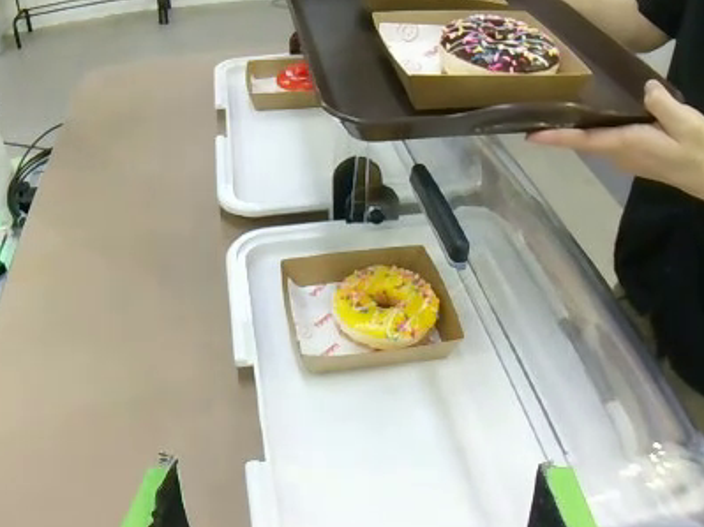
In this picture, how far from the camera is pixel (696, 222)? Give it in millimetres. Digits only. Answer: 629
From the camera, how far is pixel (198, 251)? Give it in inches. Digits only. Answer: 26.6
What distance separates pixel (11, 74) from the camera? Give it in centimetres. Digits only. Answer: 330.1
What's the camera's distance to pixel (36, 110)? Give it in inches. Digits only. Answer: 113.8
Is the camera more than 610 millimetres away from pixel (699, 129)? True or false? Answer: False
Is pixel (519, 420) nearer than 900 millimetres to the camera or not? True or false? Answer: True
